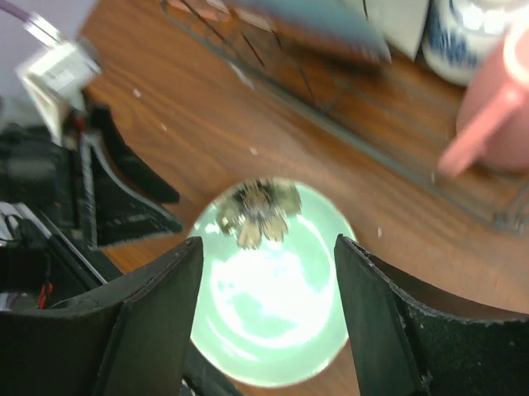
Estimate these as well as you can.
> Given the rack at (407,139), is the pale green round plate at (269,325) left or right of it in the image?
left
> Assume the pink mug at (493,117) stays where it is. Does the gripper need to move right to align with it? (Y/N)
Y
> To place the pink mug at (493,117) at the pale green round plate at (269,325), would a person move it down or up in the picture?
down
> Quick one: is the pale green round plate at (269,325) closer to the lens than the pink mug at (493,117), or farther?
farther
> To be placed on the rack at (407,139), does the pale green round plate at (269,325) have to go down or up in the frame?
up
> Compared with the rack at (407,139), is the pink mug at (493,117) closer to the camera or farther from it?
closer
